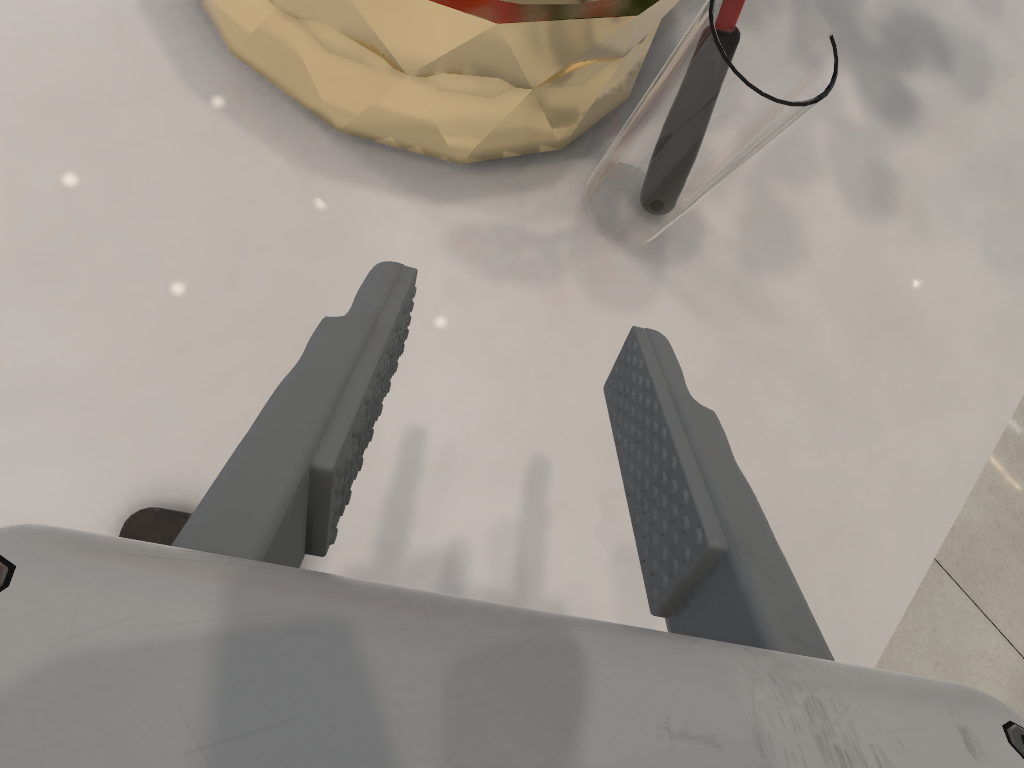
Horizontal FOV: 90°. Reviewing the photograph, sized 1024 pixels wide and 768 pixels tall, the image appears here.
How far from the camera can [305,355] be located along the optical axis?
8.9 centimetres

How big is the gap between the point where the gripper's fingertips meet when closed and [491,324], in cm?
16.9

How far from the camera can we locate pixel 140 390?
0.26 metres

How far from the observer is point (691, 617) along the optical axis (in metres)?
0.09

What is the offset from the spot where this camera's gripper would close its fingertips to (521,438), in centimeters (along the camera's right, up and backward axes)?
(0.4, -5.1, -15.9)

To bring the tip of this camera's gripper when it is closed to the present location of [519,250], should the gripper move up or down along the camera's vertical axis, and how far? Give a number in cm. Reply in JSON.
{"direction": "up", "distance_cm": 6.7}

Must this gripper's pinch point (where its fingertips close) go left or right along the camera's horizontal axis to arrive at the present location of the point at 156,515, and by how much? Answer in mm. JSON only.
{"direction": "left", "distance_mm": 167}

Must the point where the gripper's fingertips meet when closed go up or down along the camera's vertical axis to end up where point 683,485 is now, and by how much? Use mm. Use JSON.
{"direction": "down", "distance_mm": 37}

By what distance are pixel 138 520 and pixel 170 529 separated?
14 millimetres

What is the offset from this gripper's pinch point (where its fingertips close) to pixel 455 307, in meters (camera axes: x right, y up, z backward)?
(-0.036, 0.027, -0.164)

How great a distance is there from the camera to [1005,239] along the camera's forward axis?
0.46 m

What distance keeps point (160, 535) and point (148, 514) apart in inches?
0.44

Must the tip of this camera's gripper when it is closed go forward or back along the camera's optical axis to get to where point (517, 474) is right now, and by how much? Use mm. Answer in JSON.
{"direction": "forward", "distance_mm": 154}

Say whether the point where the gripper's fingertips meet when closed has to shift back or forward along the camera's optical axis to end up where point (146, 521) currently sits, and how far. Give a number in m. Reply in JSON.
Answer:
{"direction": "forward", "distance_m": 0.092}

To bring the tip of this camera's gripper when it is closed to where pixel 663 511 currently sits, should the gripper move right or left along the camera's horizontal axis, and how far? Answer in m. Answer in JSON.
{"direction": "right", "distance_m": 0.027}

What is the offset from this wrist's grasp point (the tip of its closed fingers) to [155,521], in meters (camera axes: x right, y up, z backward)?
(-0.168, -0.083, -0.093)

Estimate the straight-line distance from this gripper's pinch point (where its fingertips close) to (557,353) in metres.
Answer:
0.18

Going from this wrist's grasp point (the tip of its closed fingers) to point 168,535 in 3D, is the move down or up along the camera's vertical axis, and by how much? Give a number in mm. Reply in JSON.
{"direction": "down", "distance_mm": 90}

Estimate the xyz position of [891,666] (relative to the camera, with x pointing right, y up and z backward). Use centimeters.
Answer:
(104.2, -77.6, -140.4)
